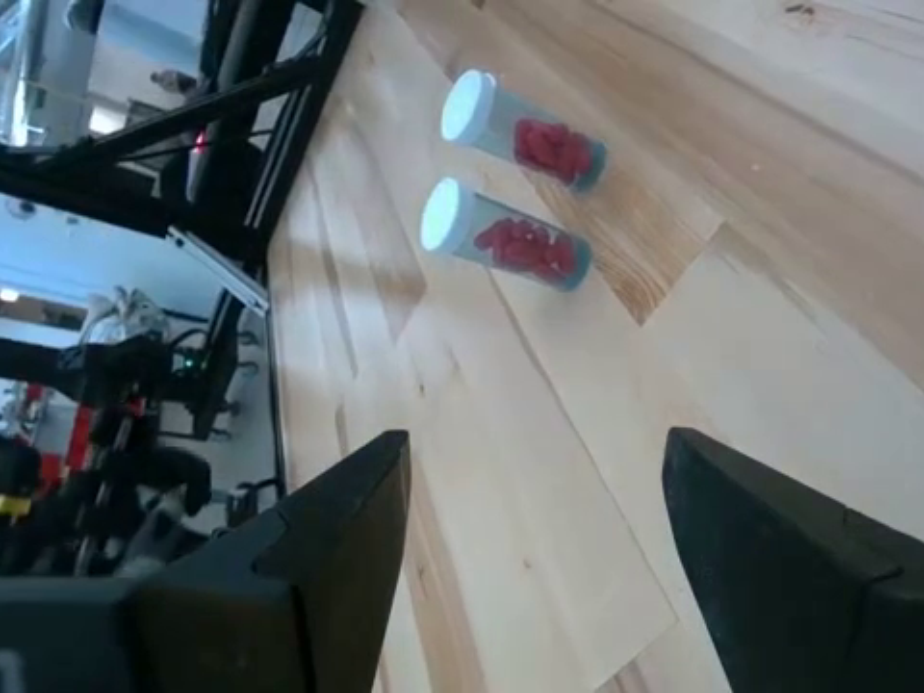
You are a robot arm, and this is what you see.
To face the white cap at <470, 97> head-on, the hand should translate 12 millimetres to the left and 62 millimetres up.
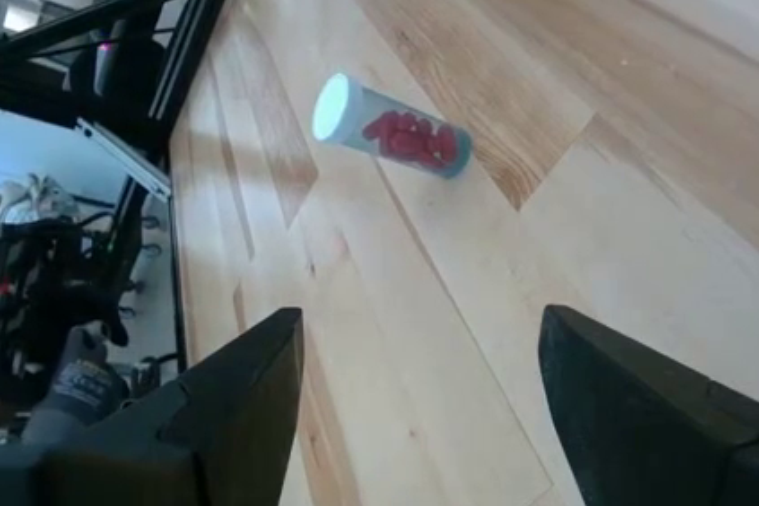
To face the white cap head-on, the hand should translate 19 millimetres to the left and 28 millimetres up.
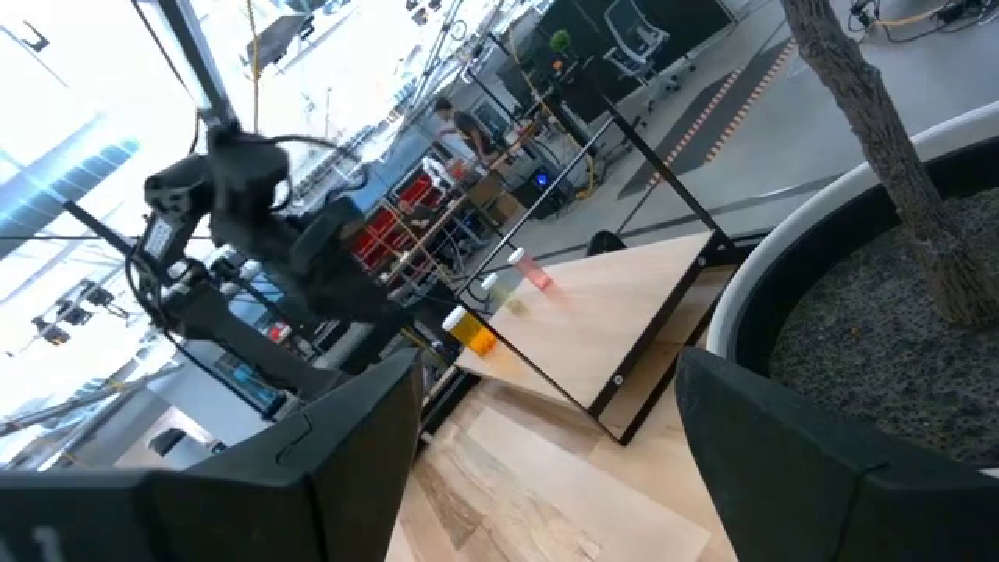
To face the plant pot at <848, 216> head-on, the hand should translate 114 millimetres to the right and 15 millimetres up.
